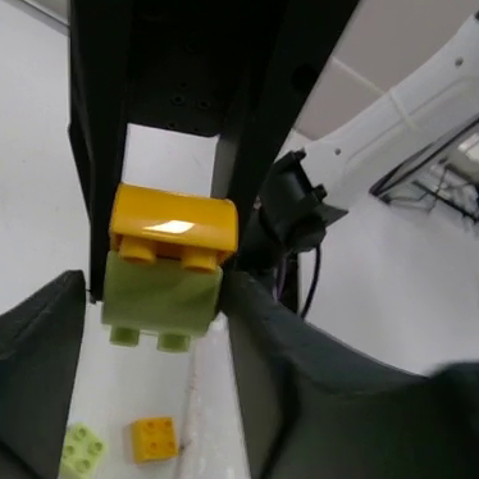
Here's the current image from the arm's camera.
What is the separation between the fingertips and the green brick at pixel column 83, row 447 in centimetres? Reply in plain English. Distance from the fingertips to the green brick at pixel column 83, row 447: 27.6 centimeters.
Please say distance from gripper finger tip until the yellow brick at pixel column 155, row 437. Use centimetres. Answer in a sentence. Measured at the fingertips, my distance to the yellow brick at pixel column 155, row 437 is 30.1 centimeters.
